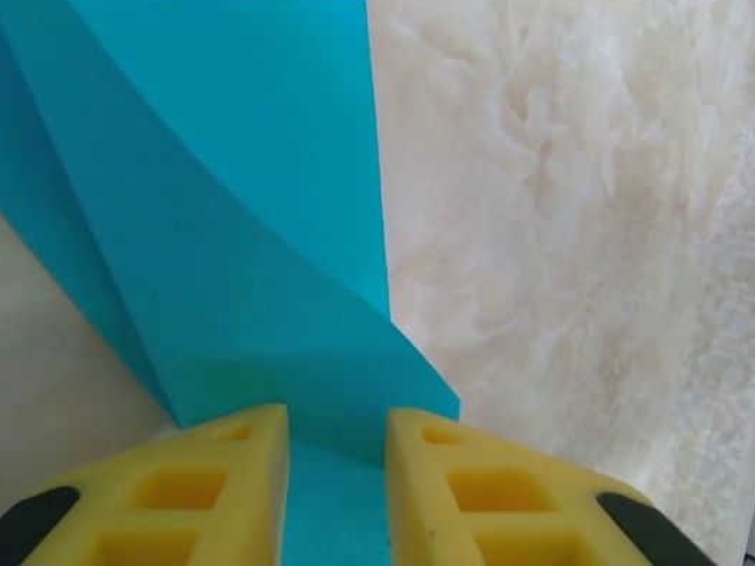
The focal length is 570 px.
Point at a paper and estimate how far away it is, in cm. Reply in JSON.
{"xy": [173, 144], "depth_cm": 8.1}
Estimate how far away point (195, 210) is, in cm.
8.4
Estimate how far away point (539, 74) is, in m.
0.16
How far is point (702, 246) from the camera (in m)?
0.29
